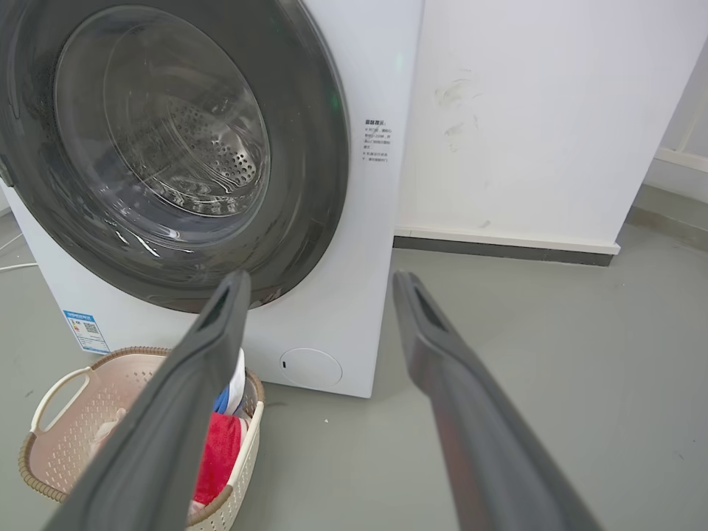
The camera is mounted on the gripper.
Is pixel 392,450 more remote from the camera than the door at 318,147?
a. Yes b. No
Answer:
a
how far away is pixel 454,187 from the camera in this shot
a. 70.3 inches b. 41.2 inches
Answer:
b
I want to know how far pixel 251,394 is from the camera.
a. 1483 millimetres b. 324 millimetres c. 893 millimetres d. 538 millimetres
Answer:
d
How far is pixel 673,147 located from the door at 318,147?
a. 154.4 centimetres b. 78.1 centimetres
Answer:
a
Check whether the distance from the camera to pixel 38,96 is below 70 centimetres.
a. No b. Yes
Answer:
b
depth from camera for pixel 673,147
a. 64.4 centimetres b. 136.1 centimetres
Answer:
b
